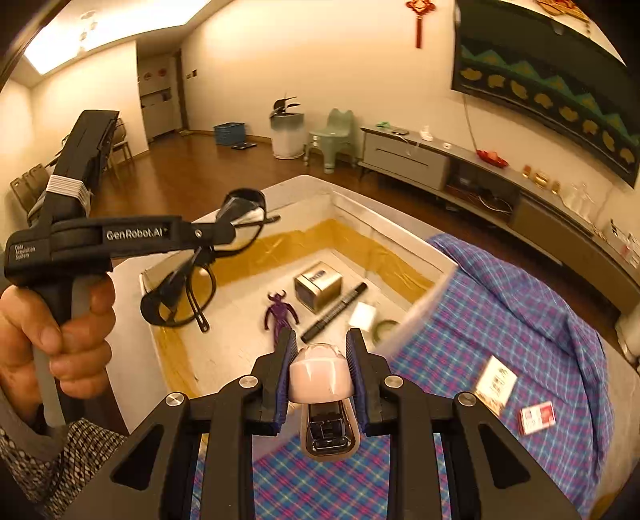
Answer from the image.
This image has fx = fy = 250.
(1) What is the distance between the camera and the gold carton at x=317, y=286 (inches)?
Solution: Approximately 12.7 inches.
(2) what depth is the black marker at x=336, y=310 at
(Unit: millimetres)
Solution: That's 338 millimetres.
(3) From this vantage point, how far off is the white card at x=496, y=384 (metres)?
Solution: Looks like 0.227 metres.
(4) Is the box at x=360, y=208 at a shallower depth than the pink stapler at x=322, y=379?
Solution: No
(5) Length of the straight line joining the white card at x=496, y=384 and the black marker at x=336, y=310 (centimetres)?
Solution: Somewhere around 24.6 centimetres.
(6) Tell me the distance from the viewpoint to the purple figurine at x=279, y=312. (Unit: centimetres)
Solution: The camera is 33.0 centimetres from the purple figurine at x=279, y=312.
